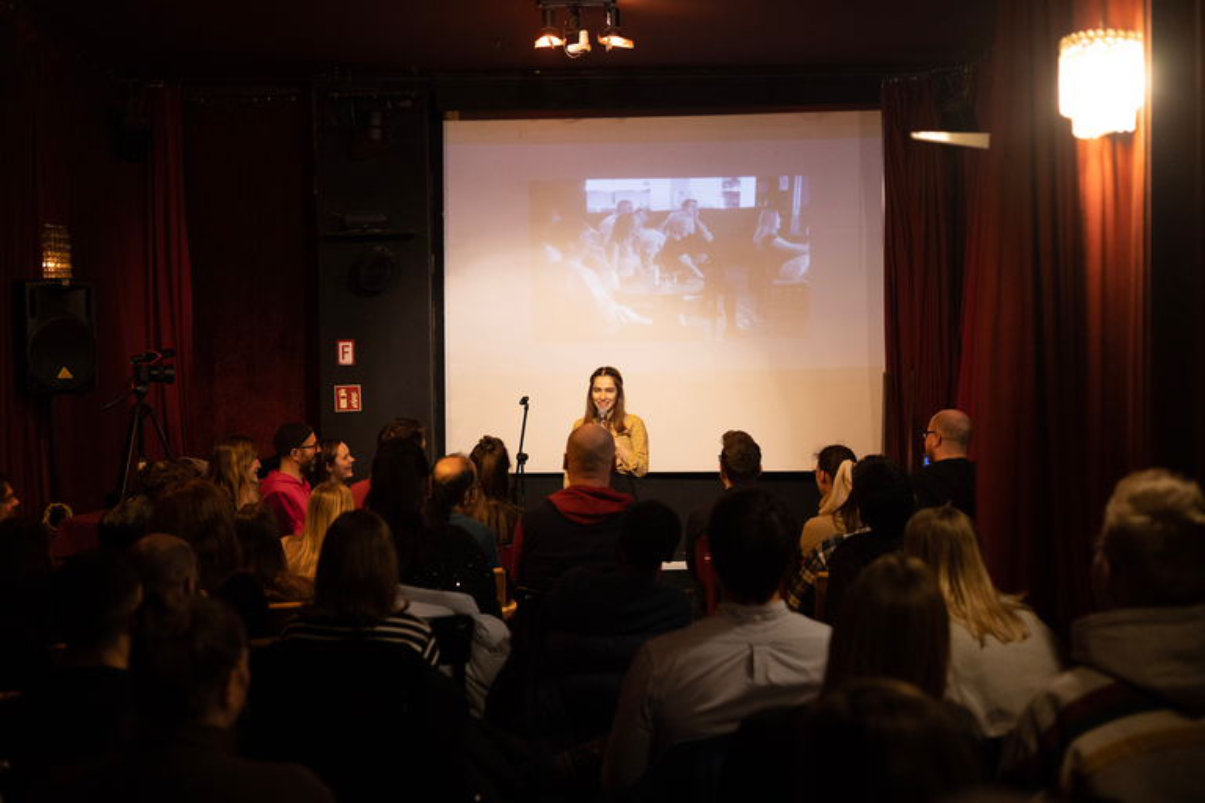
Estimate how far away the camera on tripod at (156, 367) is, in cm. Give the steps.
Endpoints: (132, 368), (175, 368)
Actual size: about 25.5 cm
Apparent size = 175 - 132 = 43 px
Focal length: about 990 px
Depth = focal length * actual size / apparent size = 990 * 25.5 / 43 = 587.1 cm
